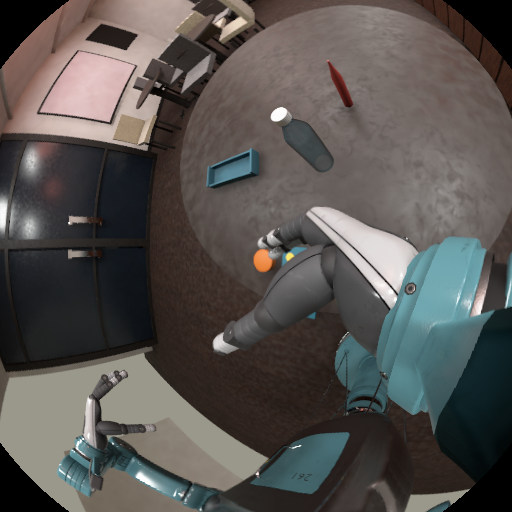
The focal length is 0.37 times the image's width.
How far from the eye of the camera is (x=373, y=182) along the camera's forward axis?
321mm

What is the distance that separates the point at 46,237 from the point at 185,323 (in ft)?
7.87

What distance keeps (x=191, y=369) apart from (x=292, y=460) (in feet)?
8.19

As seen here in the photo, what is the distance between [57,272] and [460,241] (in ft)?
10.72

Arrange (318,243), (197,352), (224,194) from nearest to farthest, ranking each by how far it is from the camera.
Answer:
1. (318,243)
2. (224,194)
3. (197,352)

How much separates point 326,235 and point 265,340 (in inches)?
60.46

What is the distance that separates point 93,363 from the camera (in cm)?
215.4

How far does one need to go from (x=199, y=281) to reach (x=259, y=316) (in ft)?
6.48

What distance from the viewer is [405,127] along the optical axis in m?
0.25

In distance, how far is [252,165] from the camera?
473mm

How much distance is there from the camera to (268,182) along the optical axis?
48.0cm

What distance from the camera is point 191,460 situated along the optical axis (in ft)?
7.25

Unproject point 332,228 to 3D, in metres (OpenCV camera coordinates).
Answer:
(0.039, -0.014, 0.091)

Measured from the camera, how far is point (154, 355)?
317.8 cm

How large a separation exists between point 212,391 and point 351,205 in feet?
8.48

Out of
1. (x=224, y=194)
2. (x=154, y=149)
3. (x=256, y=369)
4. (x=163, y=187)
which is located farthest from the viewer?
(x=154, y=149)

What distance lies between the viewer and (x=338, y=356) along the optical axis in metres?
0.84

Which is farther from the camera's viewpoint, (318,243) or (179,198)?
(179,198)

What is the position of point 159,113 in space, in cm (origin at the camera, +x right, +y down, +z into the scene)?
(-210.6, -311.0, 297.1)

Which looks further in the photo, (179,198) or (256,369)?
(179,198)

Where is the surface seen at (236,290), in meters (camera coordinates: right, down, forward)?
(-0.169, 0.299, 1.633)

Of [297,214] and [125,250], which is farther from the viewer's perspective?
[125,250]

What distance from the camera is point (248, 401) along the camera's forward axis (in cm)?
161.0
